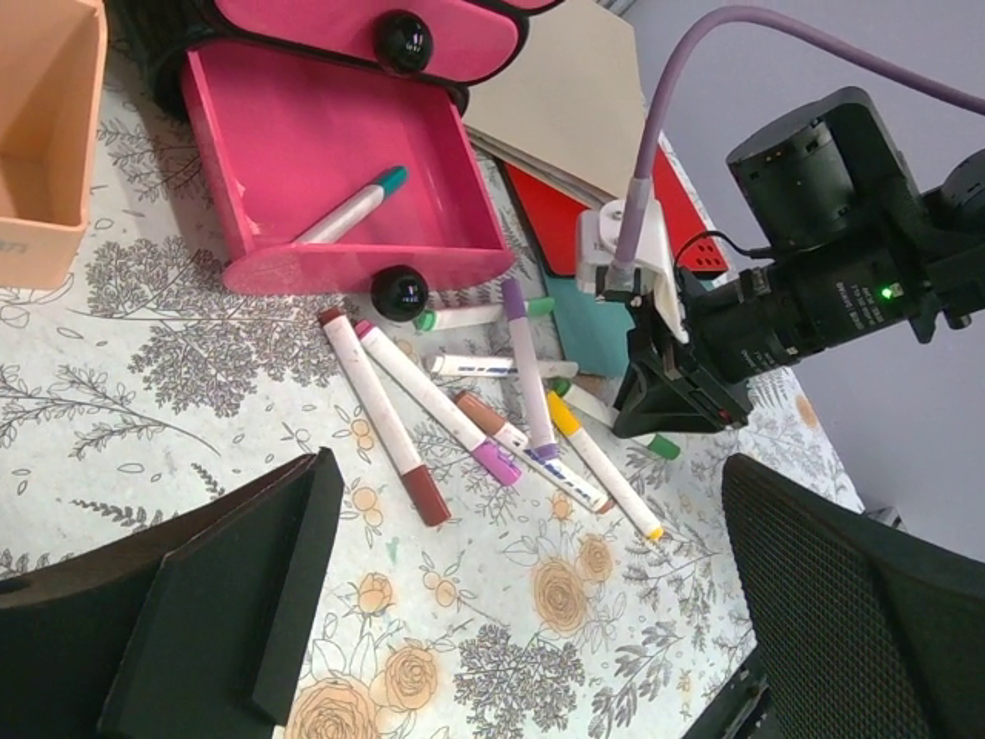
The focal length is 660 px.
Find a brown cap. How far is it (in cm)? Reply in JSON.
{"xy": [420, 488], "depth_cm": 33.0}
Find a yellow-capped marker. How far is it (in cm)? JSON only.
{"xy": [607, 473], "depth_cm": 43.2}
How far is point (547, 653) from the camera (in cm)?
34.7
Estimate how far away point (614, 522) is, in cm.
43.1
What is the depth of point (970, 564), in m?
0.083
